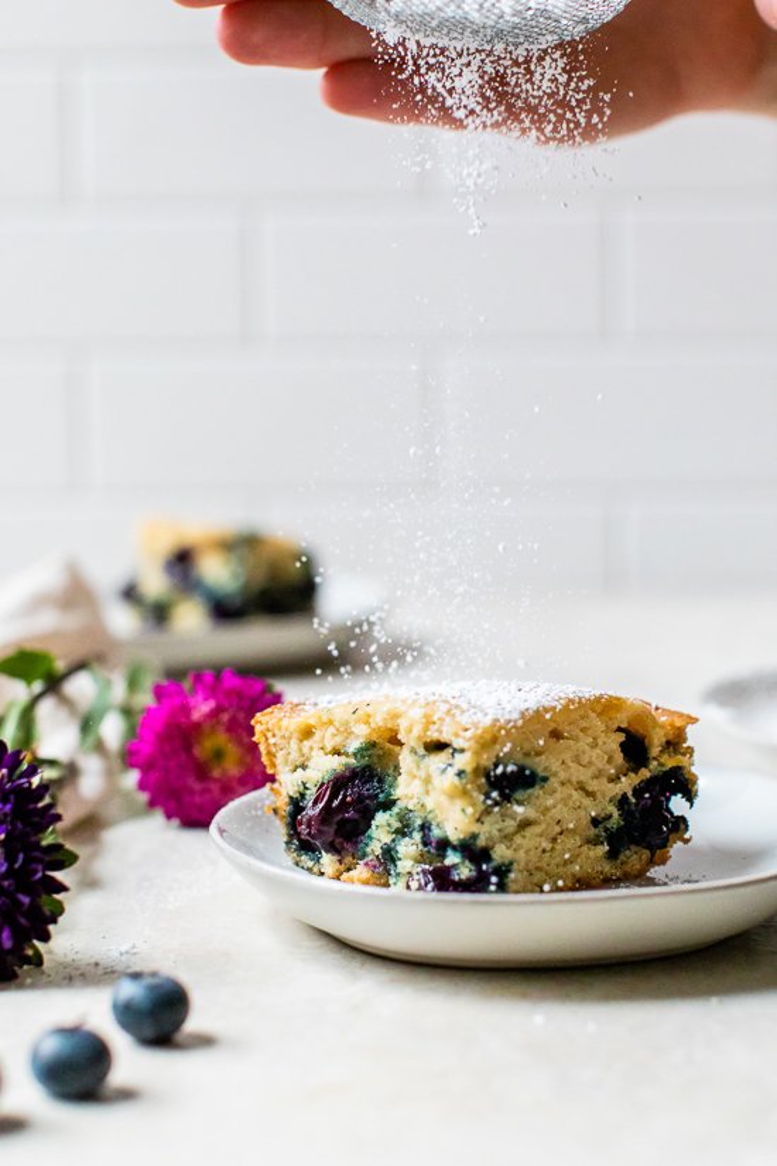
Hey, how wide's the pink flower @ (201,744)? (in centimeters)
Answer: Close to 4 cm.
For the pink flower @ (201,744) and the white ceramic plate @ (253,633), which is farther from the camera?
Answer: Probably the white ceramic plate.
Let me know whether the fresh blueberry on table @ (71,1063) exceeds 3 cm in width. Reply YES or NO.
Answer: NO
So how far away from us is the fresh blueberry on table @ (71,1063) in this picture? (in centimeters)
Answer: 42 cm.
